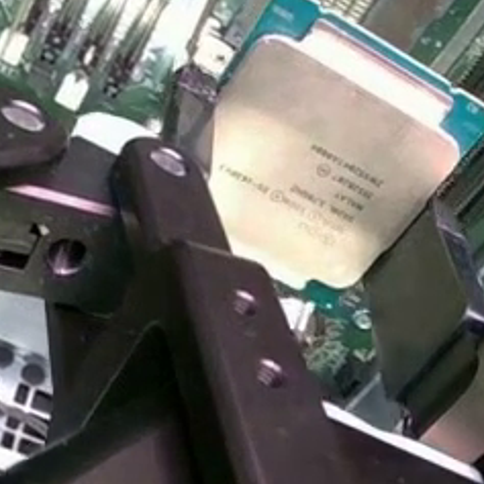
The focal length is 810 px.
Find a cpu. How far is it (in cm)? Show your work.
Position in the image: (344, 148)
Edges: (219, 90), (418, 214)
Apparent span = √((418 - 219)² + (214 - 90)²) = 234 px
Physical span ≈ 4.4 cm
Depth = focal length × physical span / apparent span = 810 × 4.4 / 234 = 15.2 cm
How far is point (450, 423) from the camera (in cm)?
11.6
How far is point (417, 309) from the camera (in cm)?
13.9
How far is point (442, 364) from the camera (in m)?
0.13
